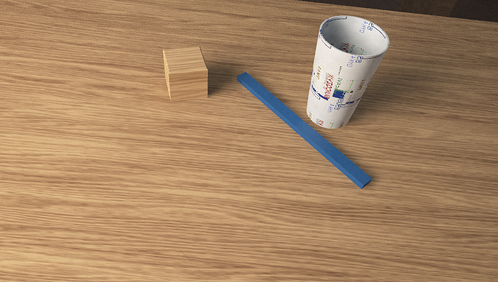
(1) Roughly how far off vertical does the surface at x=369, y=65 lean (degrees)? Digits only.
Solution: 4
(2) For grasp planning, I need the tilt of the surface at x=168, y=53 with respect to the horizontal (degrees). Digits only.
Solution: 1
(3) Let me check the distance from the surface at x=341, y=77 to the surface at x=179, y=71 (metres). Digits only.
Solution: 0.206
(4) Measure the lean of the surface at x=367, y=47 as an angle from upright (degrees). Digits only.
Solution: 4
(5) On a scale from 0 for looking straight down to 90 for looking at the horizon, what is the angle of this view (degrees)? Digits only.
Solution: 41
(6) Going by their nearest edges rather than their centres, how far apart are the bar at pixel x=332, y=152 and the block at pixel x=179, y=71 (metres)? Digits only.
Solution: 0.051
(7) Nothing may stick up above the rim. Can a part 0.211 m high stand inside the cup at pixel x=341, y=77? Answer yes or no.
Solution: No.
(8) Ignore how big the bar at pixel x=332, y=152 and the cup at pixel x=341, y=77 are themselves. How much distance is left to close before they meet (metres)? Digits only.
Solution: 0.016
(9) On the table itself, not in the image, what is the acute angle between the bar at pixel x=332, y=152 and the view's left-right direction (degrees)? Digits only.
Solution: 50
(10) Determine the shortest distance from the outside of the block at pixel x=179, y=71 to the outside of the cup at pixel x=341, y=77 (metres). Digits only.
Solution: 0.137
